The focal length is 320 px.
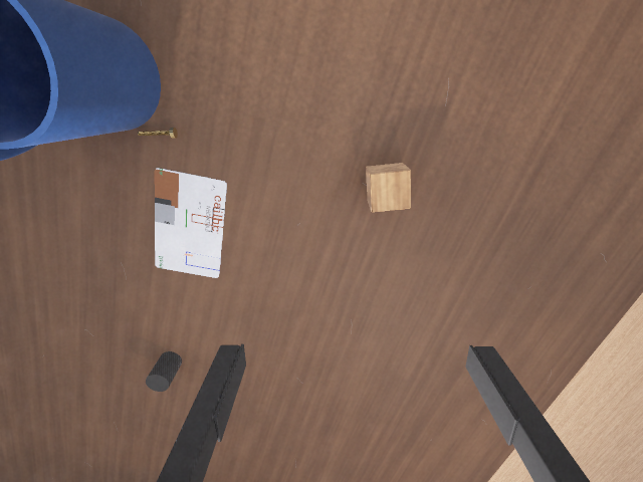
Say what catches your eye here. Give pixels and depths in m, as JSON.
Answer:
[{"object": "mug", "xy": [82, 73], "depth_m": 0.149}, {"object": "block", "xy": [388, 187], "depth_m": 0.218}, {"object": "bolt", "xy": [161, 133], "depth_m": 0.228}, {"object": "cap", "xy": [164, 372], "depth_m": 0.292}, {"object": "card", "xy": [189, 222], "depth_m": 0.258}]

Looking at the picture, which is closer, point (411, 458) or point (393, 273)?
point (393, 273)

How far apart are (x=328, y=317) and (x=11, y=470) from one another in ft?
1.46

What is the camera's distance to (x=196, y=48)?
0.691 feet

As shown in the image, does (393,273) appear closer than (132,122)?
No

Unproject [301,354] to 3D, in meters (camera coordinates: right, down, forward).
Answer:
(-0.019, 0.110, 0.313)

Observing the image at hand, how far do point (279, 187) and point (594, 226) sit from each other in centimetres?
24.8

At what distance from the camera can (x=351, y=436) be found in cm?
35.9

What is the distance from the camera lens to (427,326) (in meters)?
0.30

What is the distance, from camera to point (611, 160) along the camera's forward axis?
0.771 feet

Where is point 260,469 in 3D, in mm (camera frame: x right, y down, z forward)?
(-72, 271, 384)

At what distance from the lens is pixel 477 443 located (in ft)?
1.18

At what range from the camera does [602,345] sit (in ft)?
4.37

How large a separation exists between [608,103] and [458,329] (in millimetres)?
203

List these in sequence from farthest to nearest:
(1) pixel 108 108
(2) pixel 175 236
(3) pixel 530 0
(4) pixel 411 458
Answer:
1. (4) pixel 411 458
2. (2) pixel 175 236
3. (3) pixel 530 0
4. (1) pixel 108 108

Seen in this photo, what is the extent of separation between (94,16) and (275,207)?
15.0 cm

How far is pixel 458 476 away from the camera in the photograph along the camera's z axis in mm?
384

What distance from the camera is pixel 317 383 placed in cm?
32.7
